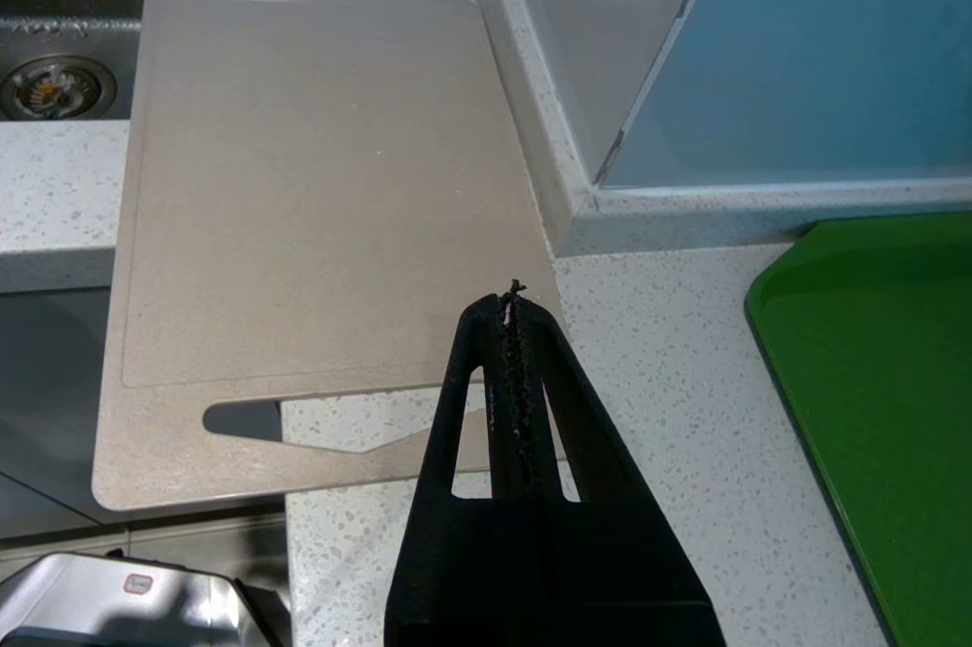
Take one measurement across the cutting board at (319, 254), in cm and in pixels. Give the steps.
True span ≈ 24.4 cm
Opposite edges: (116, 254), (547, 254)
Apparent span = 547 − 116 = 431 px
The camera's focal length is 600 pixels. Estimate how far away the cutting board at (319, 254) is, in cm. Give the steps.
Distance from the camera = focal length × true span / apparent span = 600 × 24.4 / 431 = 34.0 cm
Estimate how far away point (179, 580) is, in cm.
76.4
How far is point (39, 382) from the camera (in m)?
0.472
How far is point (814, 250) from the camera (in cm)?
38.9
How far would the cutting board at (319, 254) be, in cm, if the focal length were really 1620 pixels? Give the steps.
Distance from the camera = focal length × true span / apparent span = 1620 × 24.4 / 431 = 91.7 cm
